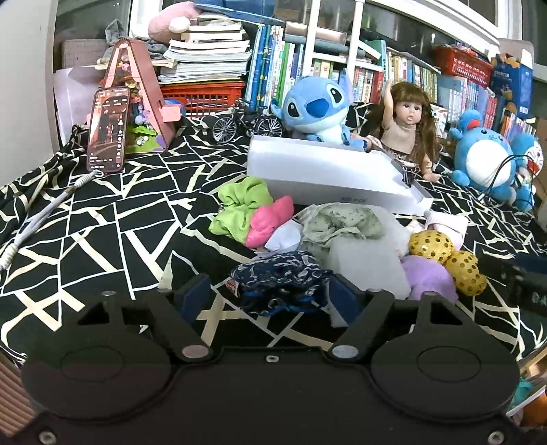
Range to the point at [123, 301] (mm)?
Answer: 80
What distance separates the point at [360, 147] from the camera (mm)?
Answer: 538
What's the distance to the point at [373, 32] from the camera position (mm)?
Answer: 547
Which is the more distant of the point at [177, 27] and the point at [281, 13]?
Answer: point at [281, 13]
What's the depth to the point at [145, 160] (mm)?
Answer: 441
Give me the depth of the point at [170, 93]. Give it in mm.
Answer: 532
